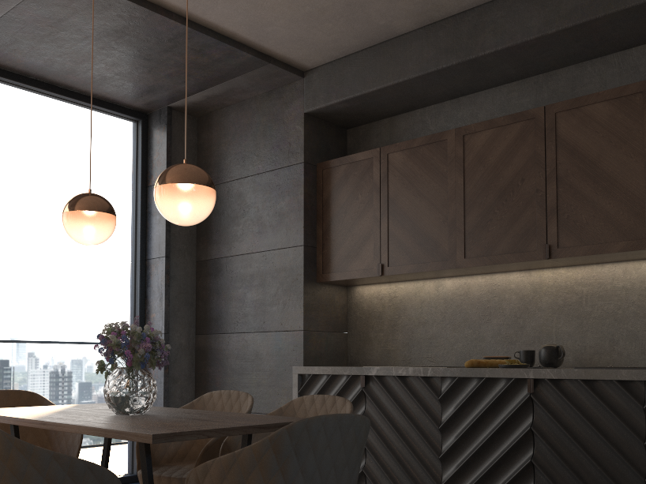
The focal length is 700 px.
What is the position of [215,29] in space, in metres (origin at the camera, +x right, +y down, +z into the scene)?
(-0.68, -1.32, 4.52)

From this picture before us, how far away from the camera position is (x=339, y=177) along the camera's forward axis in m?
4.99

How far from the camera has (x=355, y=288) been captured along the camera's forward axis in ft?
17.1

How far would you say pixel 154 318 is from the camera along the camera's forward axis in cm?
545

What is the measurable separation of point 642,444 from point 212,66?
3.55 metres

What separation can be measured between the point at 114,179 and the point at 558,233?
339cm

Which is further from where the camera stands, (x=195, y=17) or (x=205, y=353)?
(x=205, y=353)

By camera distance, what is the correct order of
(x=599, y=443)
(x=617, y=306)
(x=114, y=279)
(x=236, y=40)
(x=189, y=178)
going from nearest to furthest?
(x=189, y=178) < (x=599, y=443) < (x=617, y=306) < (x=236, y=40) < (x=114, y=279)

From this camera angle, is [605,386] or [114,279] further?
[114,279]

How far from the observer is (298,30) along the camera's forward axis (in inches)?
179

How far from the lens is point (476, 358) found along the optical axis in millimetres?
4487

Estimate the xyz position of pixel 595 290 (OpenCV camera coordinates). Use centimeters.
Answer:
(157, 29, 406)

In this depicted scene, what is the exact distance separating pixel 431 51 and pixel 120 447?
3.63 metres

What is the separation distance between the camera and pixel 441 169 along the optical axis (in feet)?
14.6

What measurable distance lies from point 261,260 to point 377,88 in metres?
1.49

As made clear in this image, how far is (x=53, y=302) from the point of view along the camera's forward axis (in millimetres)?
4997

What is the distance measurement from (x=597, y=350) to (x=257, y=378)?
7.73 feet

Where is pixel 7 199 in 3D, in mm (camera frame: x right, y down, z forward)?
(-2197, -297, 4849)

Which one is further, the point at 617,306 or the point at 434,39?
the point at 434,39

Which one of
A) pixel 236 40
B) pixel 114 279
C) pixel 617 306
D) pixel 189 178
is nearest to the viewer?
pixel 189 178

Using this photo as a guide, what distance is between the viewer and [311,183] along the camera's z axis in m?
5.08

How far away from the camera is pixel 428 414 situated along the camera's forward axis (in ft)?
13.1

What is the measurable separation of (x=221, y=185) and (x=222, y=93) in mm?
702
